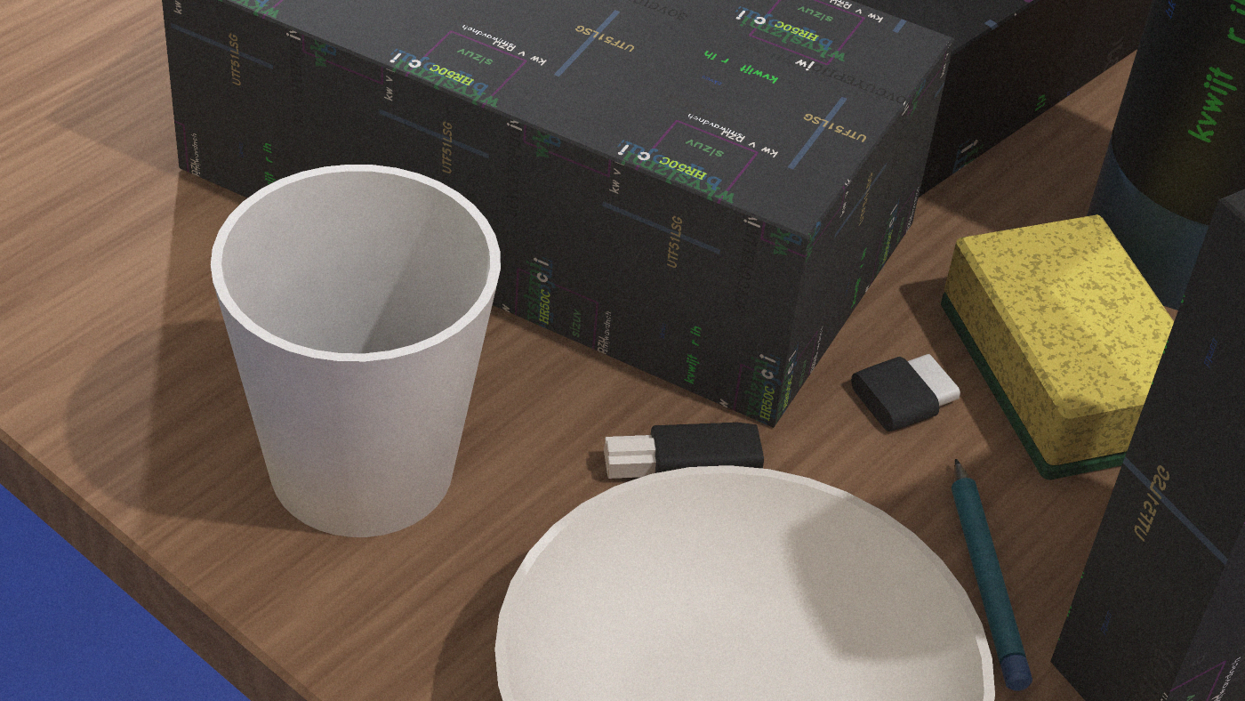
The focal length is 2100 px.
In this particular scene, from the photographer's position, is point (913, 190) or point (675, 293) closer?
point (675, 293)

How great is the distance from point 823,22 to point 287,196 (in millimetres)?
194

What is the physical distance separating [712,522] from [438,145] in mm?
153

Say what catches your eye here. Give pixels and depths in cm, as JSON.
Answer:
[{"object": "pen", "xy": [991, 581], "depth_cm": 63.4}]

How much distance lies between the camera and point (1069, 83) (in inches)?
31.87

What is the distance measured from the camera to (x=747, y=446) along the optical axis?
660mm

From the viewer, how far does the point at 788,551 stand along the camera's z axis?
62.7 cm

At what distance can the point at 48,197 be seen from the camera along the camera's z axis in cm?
73.5

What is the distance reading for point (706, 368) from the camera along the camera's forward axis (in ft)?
2.230

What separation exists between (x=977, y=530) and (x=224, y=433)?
0.778 feet

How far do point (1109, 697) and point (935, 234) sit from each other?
0.685 feet

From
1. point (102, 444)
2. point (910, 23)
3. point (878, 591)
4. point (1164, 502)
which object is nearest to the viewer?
point (1164, 502)

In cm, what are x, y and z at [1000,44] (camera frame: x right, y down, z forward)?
(13.4, -10.8, 74.5)

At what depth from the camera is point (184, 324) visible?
2.285 ft

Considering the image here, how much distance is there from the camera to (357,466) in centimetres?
60.8

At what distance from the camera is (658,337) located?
2.236ft

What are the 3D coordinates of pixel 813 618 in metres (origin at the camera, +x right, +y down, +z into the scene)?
(0.056, 0.079, 0.621)

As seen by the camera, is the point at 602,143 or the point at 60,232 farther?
the point at 60,232
